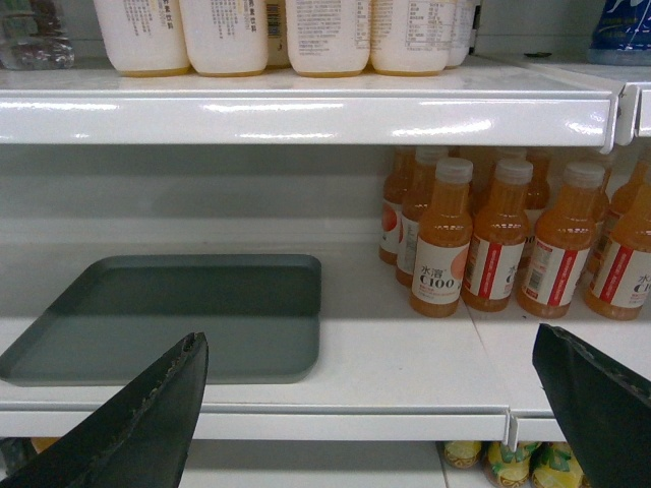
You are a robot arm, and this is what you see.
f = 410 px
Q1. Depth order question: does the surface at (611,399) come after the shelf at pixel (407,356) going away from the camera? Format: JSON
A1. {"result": false}

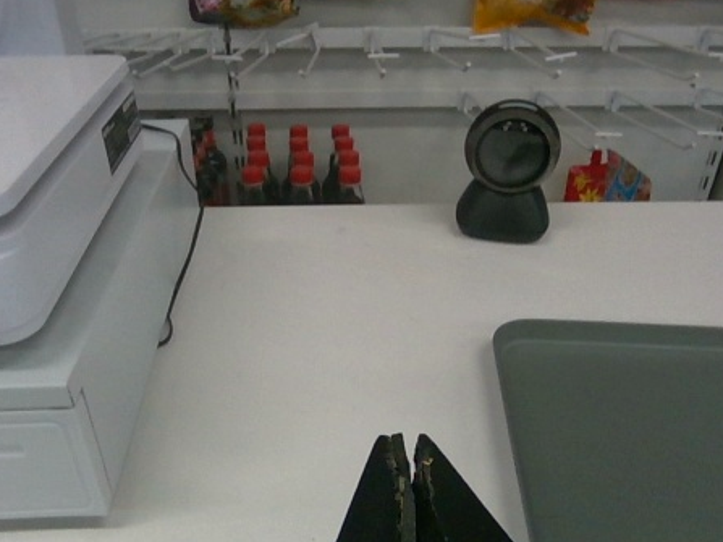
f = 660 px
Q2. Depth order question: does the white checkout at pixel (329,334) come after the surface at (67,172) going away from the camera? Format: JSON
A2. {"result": true}

